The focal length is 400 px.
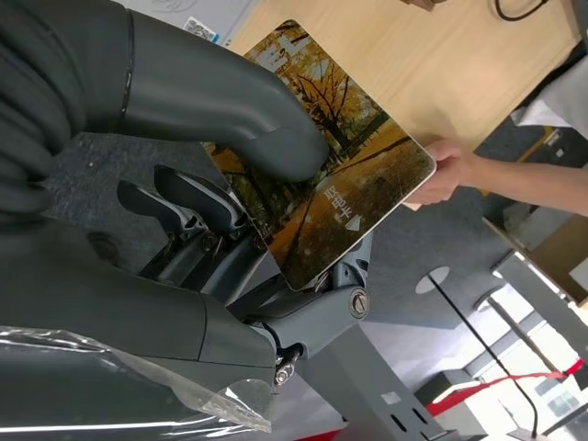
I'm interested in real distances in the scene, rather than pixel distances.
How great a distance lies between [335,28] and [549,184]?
0.444 metres

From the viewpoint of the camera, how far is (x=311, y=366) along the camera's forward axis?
99.8 cm

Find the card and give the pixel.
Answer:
(326,156)

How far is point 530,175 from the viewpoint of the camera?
0.585 meters

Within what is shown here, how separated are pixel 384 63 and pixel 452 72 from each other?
0.345 ft

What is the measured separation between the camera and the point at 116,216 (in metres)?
1.345

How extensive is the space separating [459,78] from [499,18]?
2.90 inches

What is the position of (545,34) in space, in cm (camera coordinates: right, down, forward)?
(31.8, -23.6, 47.9)

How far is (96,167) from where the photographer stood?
3.929 ft

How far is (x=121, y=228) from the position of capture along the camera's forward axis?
1.389 metres

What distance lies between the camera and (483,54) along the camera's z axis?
46.0 cm

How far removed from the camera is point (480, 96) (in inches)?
19.92

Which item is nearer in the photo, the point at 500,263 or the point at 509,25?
the point at 509,25

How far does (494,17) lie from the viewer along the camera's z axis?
43.1 cm

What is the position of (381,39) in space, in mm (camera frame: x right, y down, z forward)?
(88, -180, 390)

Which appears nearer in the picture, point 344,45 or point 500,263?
point 344,45

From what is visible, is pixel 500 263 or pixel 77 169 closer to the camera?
pixel 77 169

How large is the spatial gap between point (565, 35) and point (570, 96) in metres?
0.326

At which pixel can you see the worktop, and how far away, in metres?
(446, 64), 0.447 metres
